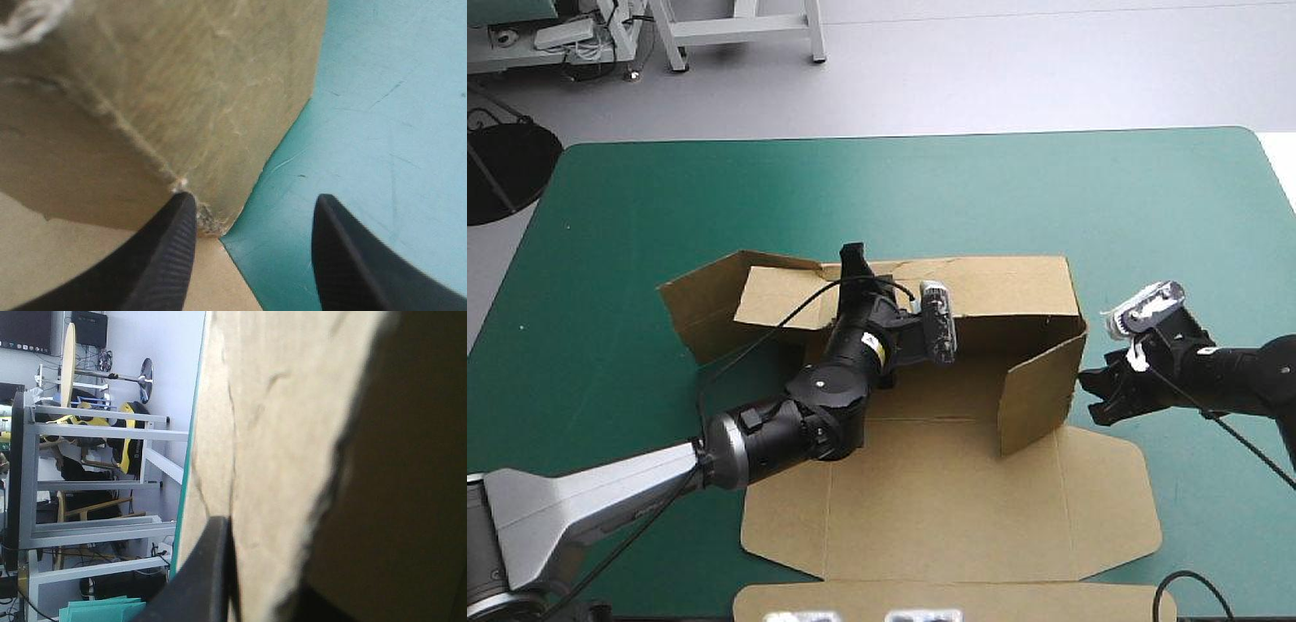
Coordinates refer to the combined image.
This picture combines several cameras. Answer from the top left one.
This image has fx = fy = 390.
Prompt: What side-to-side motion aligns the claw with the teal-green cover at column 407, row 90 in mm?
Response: right by 92 mm

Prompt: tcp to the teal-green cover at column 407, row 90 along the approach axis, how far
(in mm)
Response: 121 mm

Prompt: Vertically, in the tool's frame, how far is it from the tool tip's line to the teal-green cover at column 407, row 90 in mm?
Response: up by 7 mm

